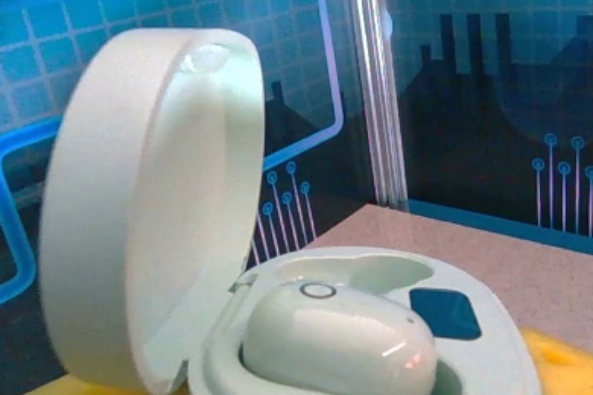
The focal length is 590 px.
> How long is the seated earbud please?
About 2.0 centimetres.
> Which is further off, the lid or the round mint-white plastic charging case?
My answer is the round mint-white plastic charging case.
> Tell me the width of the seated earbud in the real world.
Just about 1.1 centimetres.
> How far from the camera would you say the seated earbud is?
Its depth is about 5.8 centimetres.
